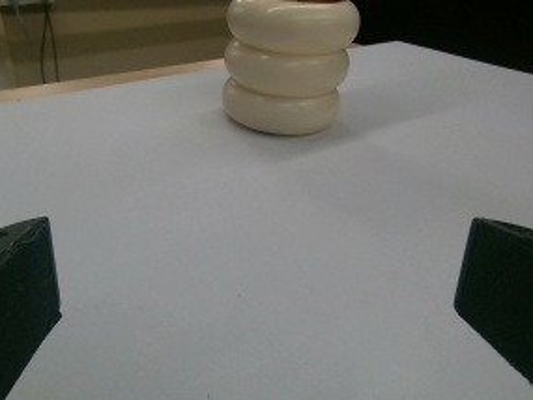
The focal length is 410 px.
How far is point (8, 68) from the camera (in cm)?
141.6
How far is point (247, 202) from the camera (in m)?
0.258
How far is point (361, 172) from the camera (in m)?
0.297
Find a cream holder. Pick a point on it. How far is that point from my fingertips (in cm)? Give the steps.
Where the fingertips would meet: pixel (249, 231), depth ≈ 11.2 cm
Cream holder: pixel (287, 57), depth ≈ 30.6 cm
Forward = object depth - fingertip depth = 30.6 - 11.2 = 19.4 cm
Right of the fingertips ≈ 4.6 cm
Down from the fingertips ≈ -12.9 cm
Total distance = √(forward² + right² + down²) = √(19.4² + 4.6² + (-12.9)²) = 23.7 cm
